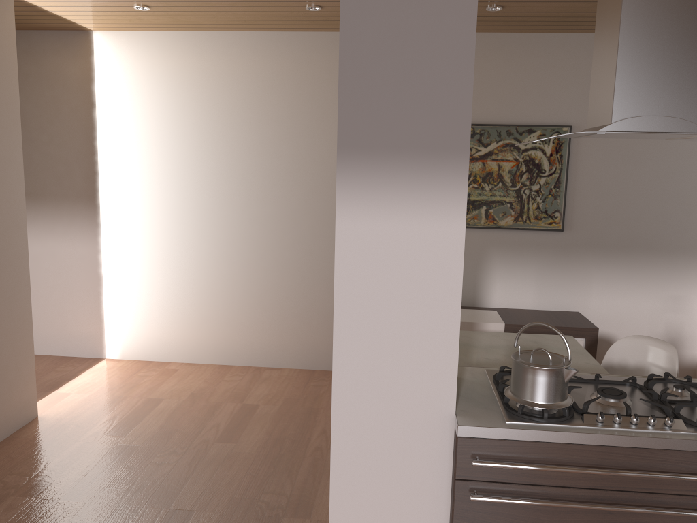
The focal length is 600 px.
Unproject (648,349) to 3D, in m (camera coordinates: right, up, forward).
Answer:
(1.54, -0.45, 3.11)

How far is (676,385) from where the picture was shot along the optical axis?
218 centimetres

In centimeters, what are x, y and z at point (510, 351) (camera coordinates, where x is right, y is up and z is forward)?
(84, -47, 314)

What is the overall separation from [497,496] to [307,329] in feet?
10.6

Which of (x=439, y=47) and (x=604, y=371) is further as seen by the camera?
(x=604, y=371)

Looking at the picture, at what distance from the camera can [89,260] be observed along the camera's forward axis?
508cm

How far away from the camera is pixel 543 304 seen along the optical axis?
188 inches

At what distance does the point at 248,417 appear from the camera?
4.07 meters

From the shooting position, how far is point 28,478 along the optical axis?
10.6 ft

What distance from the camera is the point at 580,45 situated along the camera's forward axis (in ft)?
14.7

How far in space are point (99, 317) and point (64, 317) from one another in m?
0.32

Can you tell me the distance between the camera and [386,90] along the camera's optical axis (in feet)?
5.91

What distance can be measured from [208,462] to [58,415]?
1.29 meters

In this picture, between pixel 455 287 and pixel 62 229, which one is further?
pixel 62 229

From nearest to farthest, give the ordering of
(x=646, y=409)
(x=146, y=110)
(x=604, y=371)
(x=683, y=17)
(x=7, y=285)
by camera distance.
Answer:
(x=683, y=17), (x=646, y=409), (x=604, y=371), (x=7, y=285), (x=146, y=110)

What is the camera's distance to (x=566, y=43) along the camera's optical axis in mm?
4478

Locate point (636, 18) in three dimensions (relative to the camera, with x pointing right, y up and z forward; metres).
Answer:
(0.85, 0.71, 1.78)

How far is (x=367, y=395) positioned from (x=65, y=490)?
2052 mm

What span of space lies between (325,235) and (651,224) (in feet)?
8.26

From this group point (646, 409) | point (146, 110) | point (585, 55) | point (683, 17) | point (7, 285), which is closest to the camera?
point (683, 17)

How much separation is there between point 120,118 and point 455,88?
382 cm

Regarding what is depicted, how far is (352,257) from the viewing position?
1.89 metres
